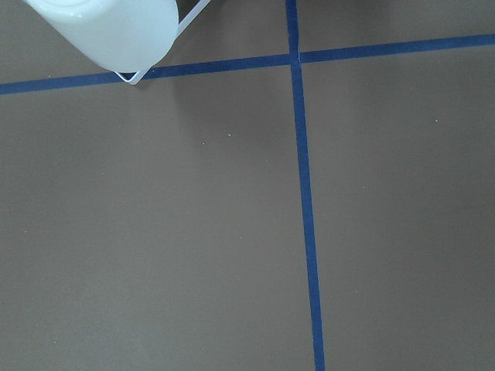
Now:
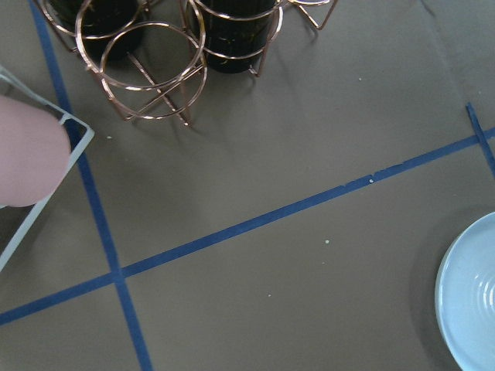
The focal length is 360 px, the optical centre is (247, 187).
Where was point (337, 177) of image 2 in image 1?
out of view
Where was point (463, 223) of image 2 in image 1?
out of view
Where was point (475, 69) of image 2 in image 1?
out of view
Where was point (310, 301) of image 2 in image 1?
out of view
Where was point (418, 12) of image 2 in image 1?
out of view
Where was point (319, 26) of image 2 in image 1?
out of view
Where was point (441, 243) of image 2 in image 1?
out of view
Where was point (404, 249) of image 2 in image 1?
out of view
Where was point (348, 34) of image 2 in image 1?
out of view
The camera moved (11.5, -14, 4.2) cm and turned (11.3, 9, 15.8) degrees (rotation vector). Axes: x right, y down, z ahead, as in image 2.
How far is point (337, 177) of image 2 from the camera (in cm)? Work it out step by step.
Match in image 1: out of view, so can't triangulate
Estimated depth ≈ 34.9 cm
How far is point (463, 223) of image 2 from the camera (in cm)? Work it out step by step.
Match in image 1: out of view, so can't triangulate
Estimated depth ≈ 36.1 cm
